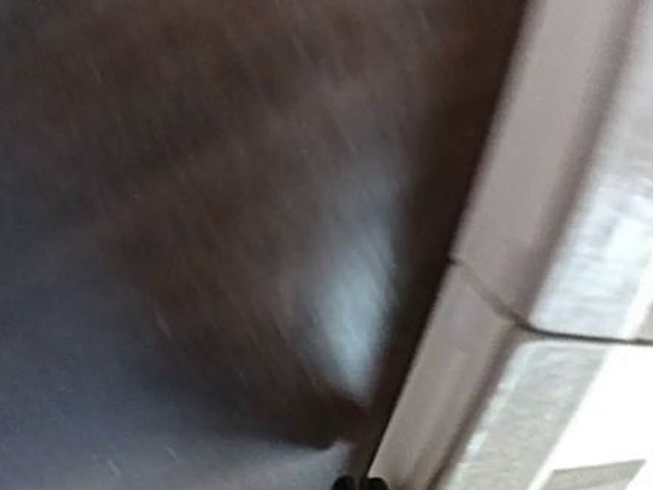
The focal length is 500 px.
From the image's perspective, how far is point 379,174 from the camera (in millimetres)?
81

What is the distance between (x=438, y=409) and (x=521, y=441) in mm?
17

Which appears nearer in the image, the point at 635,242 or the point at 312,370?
the point at 635,242

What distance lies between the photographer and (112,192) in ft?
0.24

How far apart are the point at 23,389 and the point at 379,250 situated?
0.08m

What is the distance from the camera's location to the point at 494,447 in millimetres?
79

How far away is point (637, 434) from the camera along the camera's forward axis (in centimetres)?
9.0

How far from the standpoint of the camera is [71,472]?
0.315ft

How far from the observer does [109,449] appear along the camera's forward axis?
0.311 ft

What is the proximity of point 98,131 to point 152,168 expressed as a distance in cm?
1.0

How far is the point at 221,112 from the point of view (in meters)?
0.07

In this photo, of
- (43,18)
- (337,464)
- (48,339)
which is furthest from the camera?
(337,464)

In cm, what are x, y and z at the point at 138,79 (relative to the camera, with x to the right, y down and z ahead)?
(-2.8, -2.5, 6.9)

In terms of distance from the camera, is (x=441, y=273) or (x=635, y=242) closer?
(x=635, y=242)

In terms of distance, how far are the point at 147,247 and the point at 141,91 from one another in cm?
2.5

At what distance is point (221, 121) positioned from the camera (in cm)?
7.4

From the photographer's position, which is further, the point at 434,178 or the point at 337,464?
the point at 337,464

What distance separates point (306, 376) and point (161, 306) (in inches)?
1.22

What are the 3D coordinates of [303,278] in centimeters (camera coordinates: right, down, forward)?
(-0.4, 0.6, 8.6)

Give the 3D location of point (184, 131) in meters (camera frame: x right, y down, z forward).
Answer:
(-0.022, -0.017, 0.073)

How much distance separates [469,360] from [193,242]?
1.95 inches

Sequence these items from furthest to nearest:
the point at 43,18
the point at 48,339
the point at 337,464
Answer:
the point at 337,464 → the point at 48,339 → the point at 43,18

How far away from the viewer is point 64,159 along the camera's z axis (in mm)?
71
